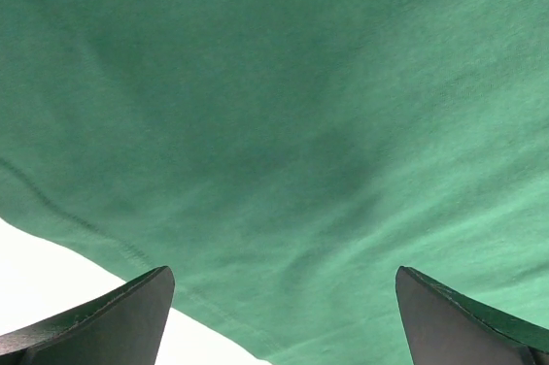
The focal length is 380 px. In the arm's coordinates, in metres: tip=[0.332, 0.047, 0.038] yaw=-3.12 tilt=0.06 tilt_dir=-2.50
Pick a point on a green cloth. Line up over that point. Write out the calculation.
Green cloth: pixel (279, 146)
Going straight down, the gripper lands at: (273, 223)
Offset right in the picture: about 0.003 m
Offset up in the picture: about 0.040 m
Picture right, in the arm's axes = (cos(yaw), sin(yaw)) = (cos(-3.12), sin(-3.12)) = (-1.000, -0.022)
Picture up, in the arm's axes = (-sin(yaw), cos(yaw)) = (0.022, -1.000)
Move = offset right * picture right + offset up * picture up = 0.003 * (-1.000, -0.022) + 0.040 * (0.022, -1.000) = (-0.002, -0.040) m
New position = tip + move = (0.332, 0.047) + (-0.002, -0.040) = (0.330, 0.007) m
Length of the move = sqrt((-0.002)^2 + (-0.040)^2) = 0.040 m
Already lined up (within 0.02 m)? 0.040 >= 0.02, so no
